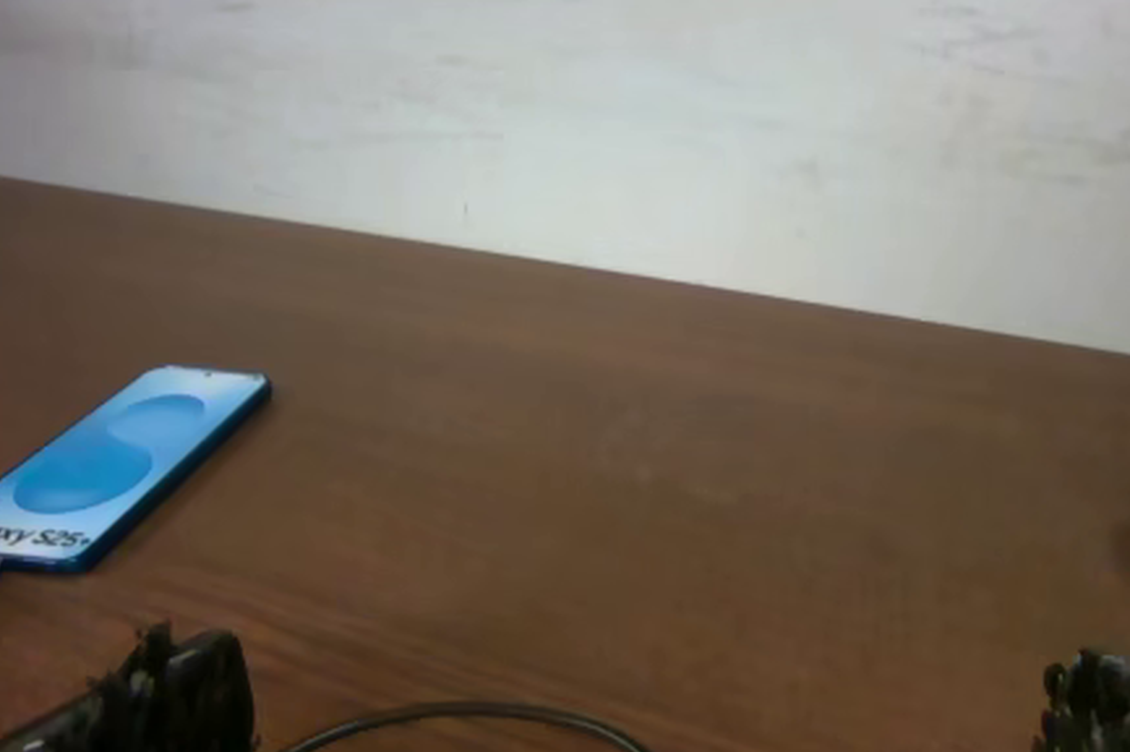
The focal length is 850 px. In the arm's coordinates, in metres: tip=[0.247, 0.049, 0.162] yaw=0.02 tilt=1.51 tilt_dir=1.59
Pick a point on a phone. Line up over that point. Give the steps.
Phone: at (48, 520)
Where the gripper would land: below the image
Offset right in the image ≈ -0.260 m
Offset up in the image ≈ 0.220 m
Image right, in the arm's axes = (cos(yaw), sin(yaw)) = (cos(0.02), sin(0.02)) = (1.000, 0.020)
Image up, in the arm's axes = (-sin(yaw), cos(yaw)) = (-0.020, 1.000)
Move = offset right × image right + offset up × image up = -0.260 × (1.000, 0.020) + 0.220 × (-0.020, 1.000) = (-0.264, 0.215) m
Target = tip + move = (0.247, 0.049) + (-0.264, 0.215) = (-0.017, 0.264) m
Length of the move = √((-0.264)² + 0.215²) = 0.340 m
Already lined up (within 0.02 m)? 0.340 ≥ 0.02, so no
